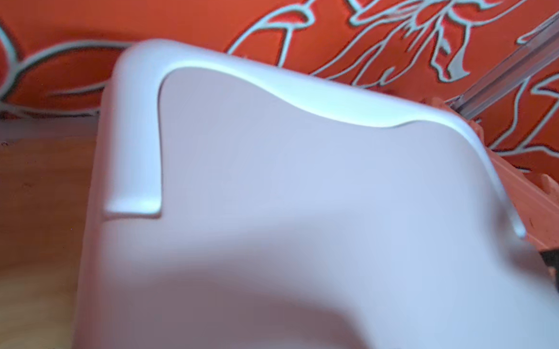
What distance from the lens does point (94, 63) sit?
236 mm

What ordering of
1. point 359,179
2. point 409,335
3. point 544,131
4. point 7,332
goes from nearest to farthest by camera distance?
point 409,335, point 359,179, point 7,332, point 544,131

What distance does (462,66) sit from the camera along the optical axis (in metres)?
0.52

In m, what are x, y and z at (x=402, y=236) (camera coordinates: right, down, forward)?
(0.045, 0.023, 0.131)

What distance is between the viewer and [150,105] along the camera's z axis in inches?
4.05

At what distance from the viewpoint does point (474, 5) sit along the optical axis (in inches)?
15.92

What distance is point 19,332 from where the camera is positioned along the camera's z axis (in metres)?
0.17

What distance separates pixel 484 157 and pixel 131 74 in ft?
0.63

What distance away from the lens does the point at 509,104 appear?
23.45 inches

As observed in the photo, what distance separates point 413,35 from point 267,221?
371mm

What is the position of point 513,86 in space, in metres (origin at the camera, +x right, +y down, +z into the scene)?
(0.360, -0.129, 0.581)

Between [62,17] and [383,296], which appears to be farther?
[62,17]

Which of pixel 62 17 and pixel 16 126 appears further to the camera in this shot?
pixel 16 126

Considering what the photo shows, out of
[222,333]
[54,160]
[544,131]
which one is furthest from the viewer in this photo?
[544,131]

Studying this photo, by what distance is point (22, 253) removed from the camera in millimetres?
186

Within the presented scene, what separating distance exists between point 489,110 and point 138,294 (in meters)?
0.68

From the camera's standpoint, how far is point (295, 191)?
114mm

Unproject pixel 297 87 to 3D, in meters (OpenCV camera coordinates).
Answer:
(0.006, -0.035, 0.143)

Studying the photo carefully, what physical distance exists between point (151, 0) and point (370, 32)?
0.23 metres

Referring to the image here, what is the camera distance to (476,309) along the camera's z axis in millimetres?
133

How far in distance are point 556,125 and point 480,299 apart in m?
0.54

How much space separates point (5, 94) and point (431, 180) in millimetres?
291
